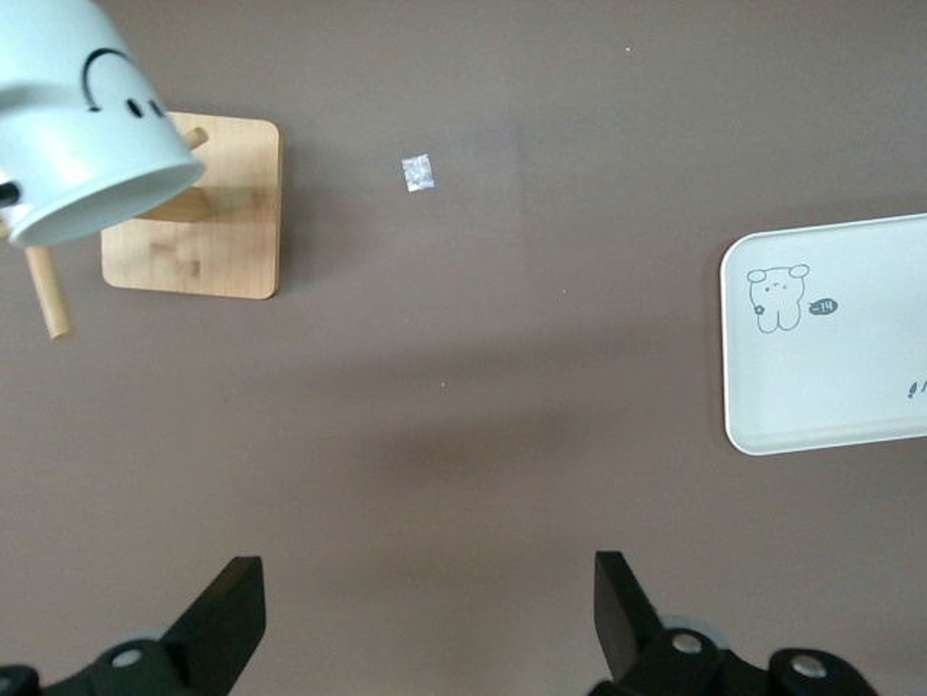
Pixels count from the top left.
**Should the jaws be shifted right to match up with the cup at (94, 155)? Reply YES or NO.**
NO

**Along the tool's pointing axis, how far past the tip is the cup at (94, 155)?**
9.1 centimeters

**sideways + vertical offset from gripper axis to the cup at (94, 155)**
left: 15.3 centimeters, up: 14.1 centimeters

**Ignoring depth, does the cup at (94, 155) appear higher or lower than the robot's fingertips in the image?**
higher

